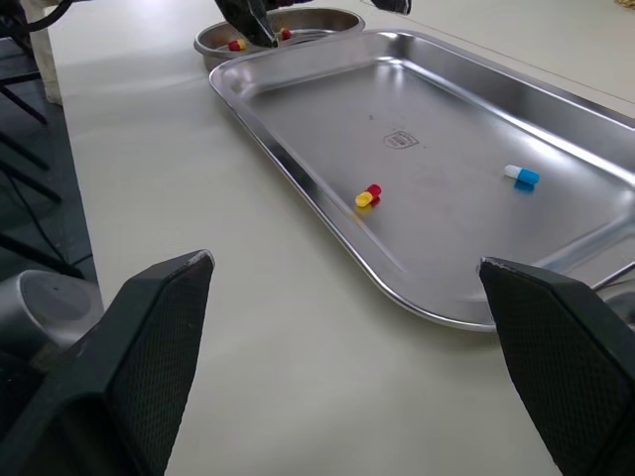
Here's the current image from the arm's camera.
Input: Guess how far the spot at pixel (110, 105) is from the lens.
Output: 13.1 in
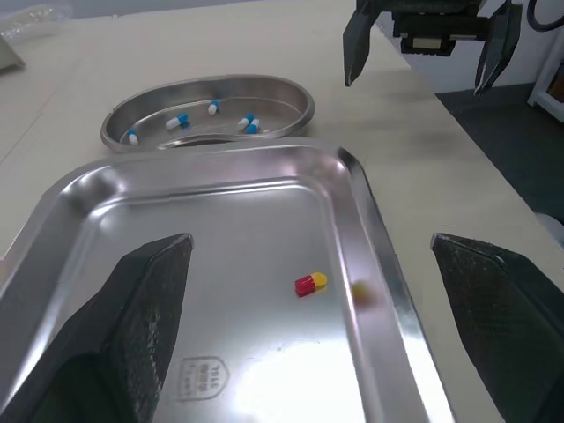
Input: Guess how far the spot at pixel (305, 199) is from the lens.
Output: 9.3 in
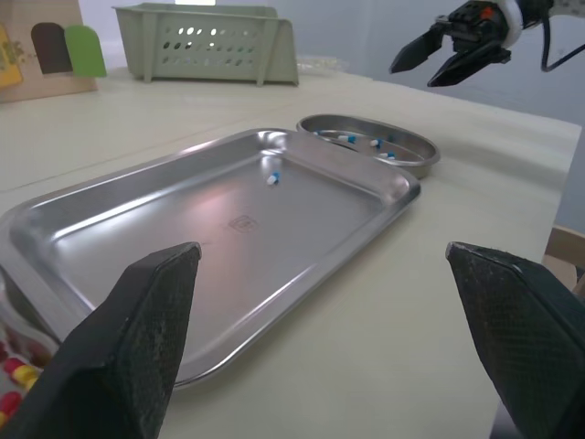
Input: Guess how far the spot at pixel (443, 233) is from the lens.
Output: 11.9 in
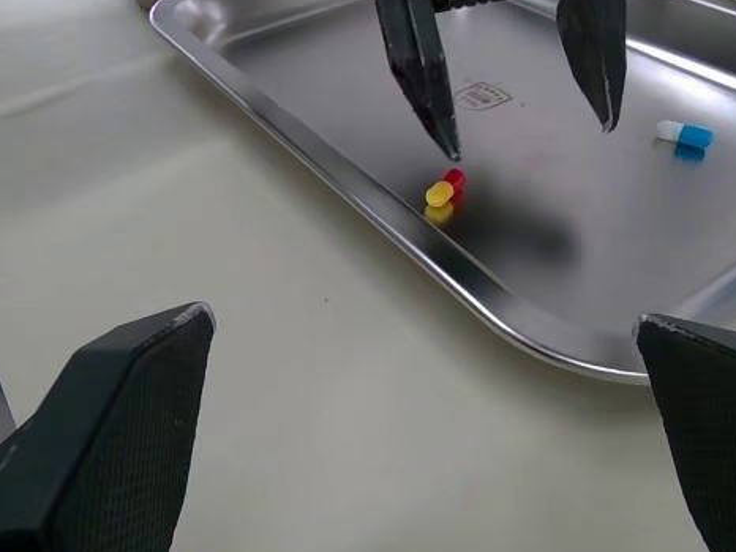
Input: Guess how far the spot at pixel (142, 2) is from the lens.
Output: 14.2 in
